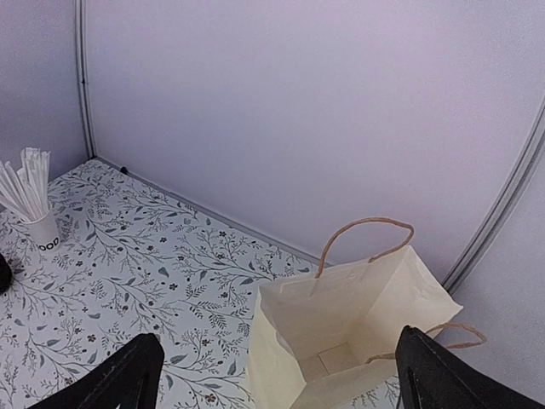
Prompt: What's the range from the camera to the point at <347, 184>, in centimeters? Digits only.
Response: 56.9

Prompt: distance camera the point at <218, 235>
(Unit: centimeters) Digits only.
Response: 69.6

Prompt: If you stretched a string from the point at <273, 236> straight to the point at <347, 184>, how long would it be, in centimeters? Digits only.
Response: 24.3

